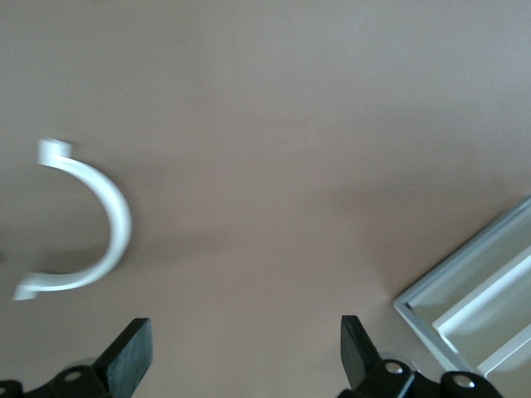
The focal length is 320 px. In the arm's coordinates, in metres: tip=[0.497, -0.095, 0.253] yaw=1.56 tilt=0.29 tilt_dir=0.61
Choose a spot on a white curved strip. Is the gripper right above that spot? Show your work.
White curved strip: at (54, 152)
Spot straight below the gripper: (224, 189)
Offset right in the image ≈ -0.183 m
Offset up in the image ≈ 0.057 m
Image right, in the arm's axes = (cos(yaw), sin(yaw)) = (cos(1.56), sin(1.56)) = (0.011, 1.000)
Image up, in the arm's axes = (-sin(yaw), cos(yaw)) = (-1.000, 0.011)
Move = offset right × image right + offset up × image up = -0.183 × (0.011, 1.000) + 0.057 × (-1.000, 0.011) = (-0.059, -0.182) m
Target = tip + move = (0.497, -0.095) + (-0.059, -0.182) = (0.438, -0.277) m
Distance to move = √((-0.059)² + (-0.182)²) = 0.191 m
Lined up (within 0.02 m)? 0.191 ≥ 0.02, so no
